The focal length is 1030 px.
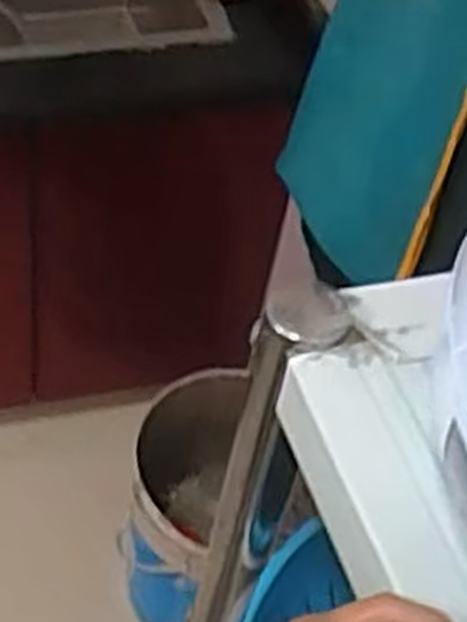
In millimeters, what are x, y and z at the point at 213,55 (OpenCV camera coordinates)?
(-28, -328, 1338)

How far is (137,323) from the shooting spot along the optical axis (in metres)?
1.737

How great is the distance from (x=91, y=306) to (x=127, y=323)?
6.9 centimetres

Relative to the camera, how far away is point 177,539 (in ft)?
4.293

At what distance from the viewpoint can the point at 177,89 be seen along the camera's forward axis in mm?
1318

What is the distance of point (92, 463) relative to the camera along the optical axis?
5.548ft

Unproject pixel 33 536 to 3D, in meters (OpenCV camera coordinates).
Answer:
(-0.330, 0.374, 1.670)

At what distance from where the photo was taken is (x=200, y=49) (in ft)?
4.392

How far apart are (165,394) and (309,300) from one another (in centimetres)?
102.9

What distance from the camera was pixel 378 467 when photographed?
437 millimetres

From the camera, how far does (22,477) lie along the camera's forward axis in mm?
1695

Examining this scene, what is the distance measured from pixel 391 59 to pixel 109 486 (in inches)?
37.00

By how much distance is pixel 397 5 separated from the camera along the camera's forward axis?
0.955 m

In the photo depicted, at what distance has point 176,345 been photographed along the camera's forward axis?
172.5cm

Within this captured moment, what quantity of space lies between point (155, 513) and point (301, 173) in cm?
49.4

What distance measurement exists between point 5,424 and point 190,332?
0.354 m

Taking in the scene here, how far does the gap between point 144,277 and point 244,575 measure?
1.106 meters

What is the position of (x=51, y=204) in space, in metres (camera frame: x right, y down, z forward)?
(-0.298, -0.173, 1.665)
